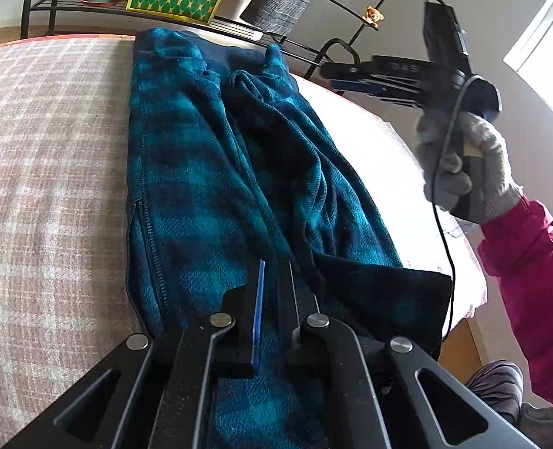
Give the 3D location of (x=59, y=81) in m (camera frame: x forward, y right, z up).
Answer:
(0.235, -0.300, 0.188)

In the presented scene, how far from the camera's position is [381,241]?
31.5 centimetres

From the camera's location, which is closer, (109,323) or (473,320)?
(109,323)

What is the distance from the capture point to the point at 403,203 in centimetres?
44.8

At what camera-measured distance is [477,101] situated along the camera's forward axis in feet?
0.514

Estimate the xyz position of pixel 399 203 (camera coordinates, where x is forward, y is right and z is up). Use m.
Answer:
(0.439, 0.217, 0.034)

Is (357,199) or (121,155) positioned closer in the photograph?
(121,155)

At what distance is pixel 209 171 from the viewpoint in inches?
9.35

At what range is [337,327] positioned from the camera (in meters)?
0.076

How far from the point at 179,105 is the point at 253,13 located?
0.691 m

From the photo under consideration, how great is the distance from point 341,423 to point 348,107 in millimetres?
679

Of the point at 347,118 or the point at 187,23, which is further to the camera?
the point at 187,23

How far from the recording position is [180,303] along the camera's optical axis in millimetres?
163

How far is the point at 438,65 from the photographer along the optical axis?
15.5 cm

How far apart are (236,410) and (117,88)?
0.378 meters

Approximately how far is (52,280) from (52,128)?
17.5 centimetres

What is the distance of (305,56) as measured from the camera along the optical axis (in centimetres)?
119.4

